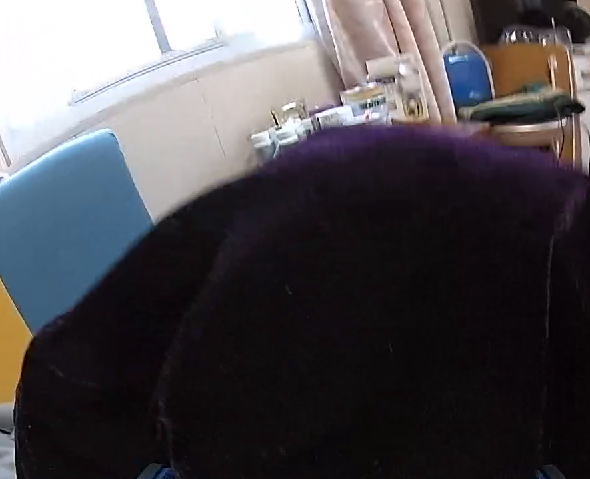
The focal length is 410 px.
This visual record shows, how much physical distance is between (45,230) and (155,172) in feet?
1.561

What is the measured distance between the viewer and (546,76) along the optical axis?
1.634m

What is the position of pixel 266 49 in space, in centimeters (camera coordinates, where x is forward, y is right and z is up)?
(143.2, -12.6, 72.7)

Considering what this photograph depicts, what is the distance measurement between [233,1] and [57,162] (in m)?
0.906

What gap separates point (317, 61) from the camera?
1.533 metres

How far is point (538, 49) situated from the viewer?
64.30 inches

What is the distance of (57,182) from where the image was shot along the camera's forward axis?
875 mm

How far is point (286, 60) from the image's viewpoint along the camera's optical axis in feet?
4.824

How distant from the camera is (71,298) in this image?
866 millimetres

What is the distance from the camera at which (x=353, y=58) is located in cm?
148.4

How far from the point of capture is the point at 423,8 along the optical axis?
1324 mm

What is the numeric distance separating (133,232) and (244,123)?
62.9 cm

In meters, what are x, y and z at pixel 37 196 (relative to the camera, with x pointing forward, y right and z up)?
(0.848, -0.619, 0.144)

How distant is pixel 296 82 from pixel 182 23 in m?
0.491

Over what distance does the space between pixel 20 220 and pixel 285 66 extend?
105.5cm

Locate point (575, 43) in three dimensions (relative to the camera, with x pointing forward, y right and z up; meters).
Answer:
(1.752, 1.484, 1.256)

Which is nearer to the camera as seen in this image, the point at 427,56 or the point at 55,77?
the point at 55,77

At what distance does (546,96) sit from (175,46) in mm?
1418

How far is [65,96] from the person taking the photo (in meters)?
1.105
